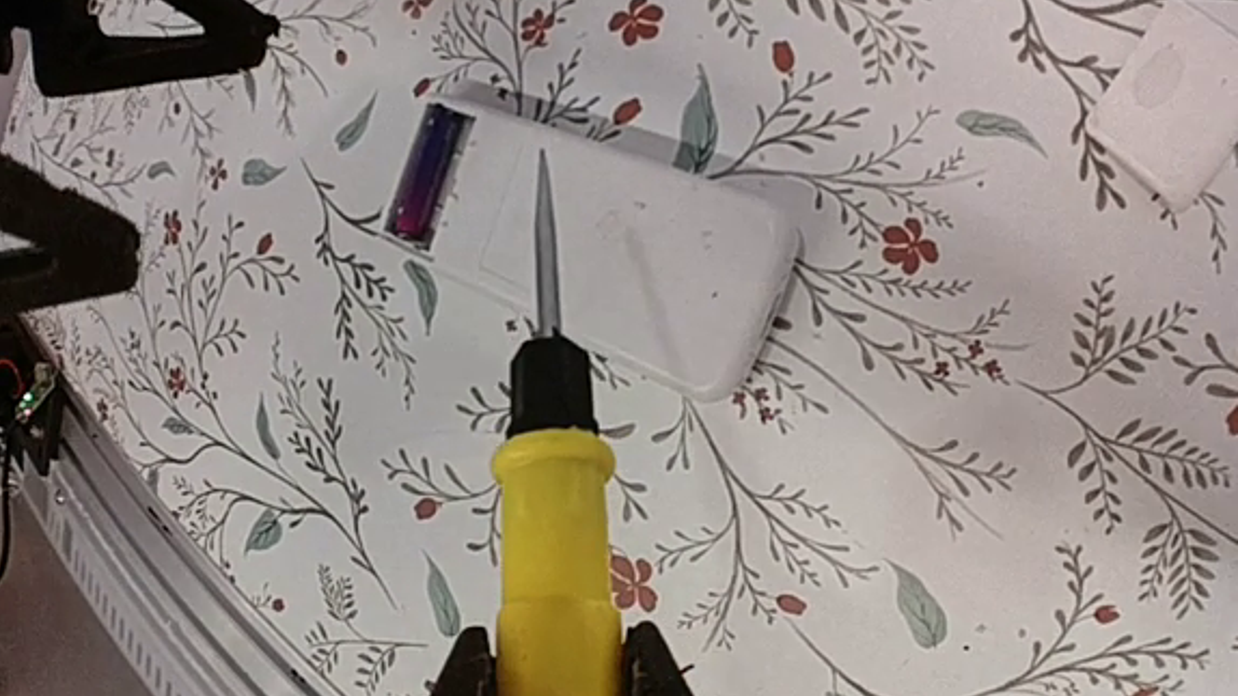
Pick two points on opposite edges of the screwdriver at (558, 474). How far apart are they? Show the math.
Real span ≈ 1.7 cm
Endpoints: (497, 476), (611, 474)
Apparent span = √((611 - 497)² + (476 - 474)²) = 114 px
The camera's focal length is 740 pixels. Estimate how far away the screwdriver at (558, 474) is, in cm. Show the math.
Distance from the camera = focal length · real span / apparent span = 740 · 1.7 / 114 = 11.0 cm
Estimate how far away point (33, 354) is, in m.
0.425
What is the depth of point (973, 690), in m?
0.150
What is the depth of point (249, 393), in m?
0.296
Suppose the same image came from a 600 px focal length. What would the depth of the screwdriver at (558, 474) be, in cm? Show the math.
Distance from the camera = focal length · real span / apparent span = 600 · 1.7 / 114 = 8.9 cm
